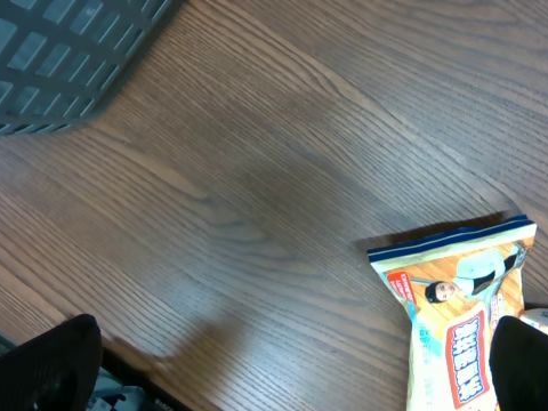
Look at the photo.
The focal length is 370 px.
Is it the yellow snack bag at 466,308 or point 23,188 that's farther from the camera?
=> point 23,188
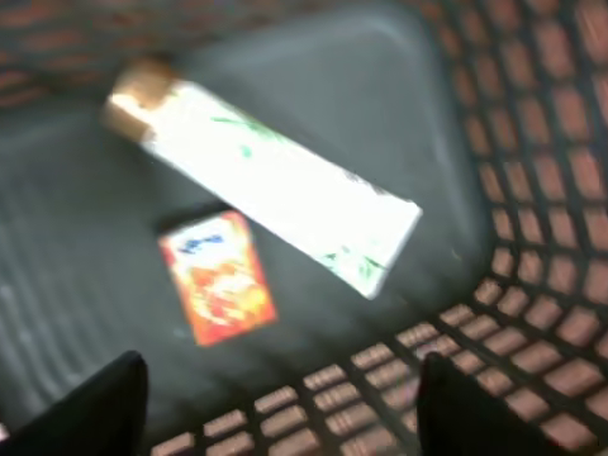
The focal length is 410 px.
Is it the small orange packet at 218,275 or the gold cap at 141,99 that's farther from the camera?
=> the small orange packet
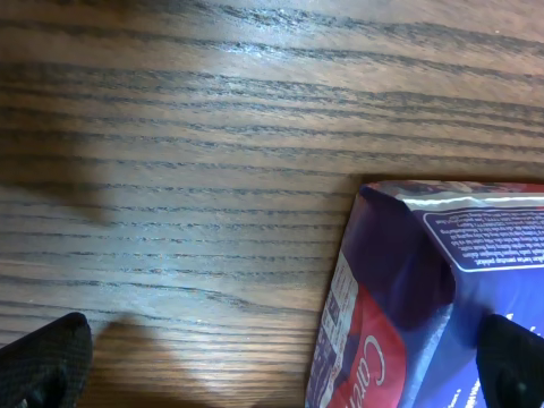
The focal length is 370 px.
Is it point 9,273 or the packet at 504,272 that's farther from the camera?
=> point 9,273
